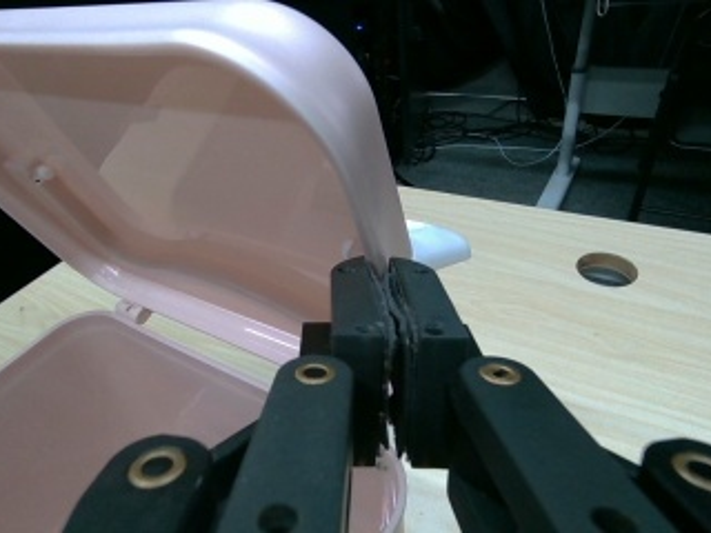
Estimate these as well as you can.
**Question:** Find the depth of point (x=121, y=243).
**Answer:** 25.0 cm

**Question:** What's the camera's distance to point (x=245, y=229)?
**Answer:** 19.7 cm

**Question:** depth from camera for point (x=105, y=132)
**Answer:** 18.6 cm

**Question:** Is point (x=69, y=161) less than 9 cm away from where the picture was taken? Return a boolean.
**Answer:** False

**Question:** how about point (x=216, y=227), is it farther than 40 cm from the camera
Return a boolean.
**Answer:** False

